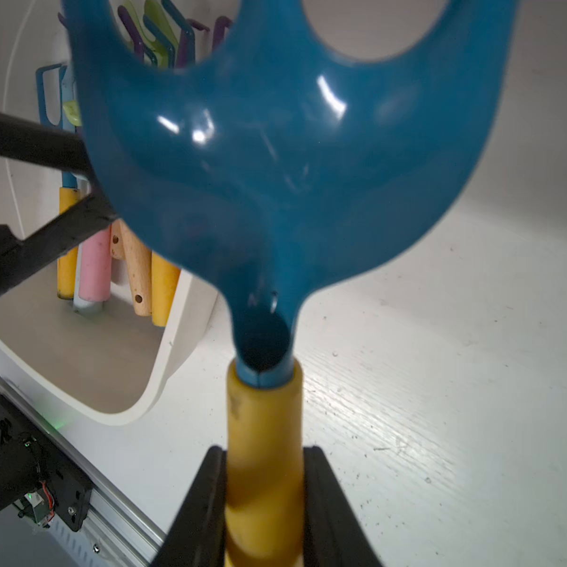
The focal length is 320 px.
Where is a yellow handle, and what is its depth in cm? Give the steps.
Location: (264, 461)
Endpoints: (226, 464), (303, 464)
Size in the image = 303 - 226 = 77 px
True size ≈ 1.8 cm
Distance from the camera = focal length · true size / size in the image = 320 · 1.8 / 77 = 7.5 cm
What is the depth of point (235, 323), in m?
0.071
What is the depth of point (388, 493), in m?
0.220
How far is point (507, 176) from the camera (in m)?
0.169
